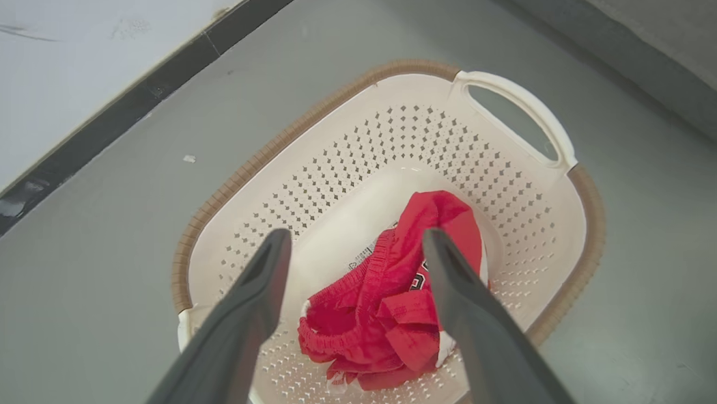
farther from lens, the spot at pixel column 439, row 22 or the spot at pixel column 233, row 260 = The spot at pixel column 439, row 22.
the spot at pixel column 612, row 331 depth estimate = 34 cm.
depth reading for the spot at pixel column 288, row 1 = 52 cm.
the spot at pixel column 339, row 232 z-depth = 39 cm.
